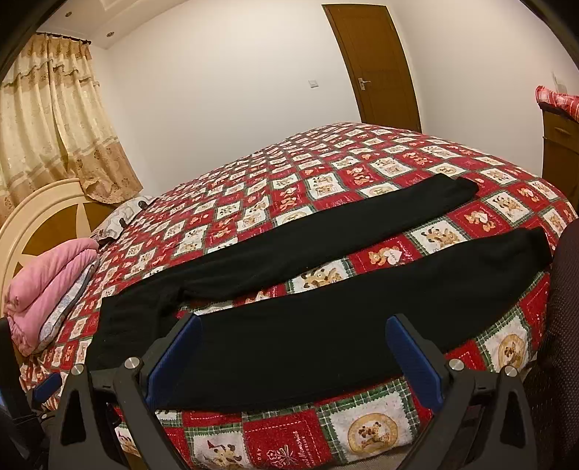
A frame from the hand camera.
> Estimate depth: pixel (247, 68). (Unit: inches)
70.6in.
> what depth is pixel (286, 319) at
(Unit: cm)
25.1cm.
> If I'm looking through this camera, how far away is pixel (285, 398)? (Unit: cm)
18.2cm.
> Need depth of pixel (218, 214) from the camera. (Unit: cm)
64.0cm.
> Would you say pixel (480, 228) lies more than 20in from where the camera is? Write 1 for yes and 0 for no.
0
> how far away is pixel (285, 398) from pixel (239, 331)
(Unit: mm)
99mm.
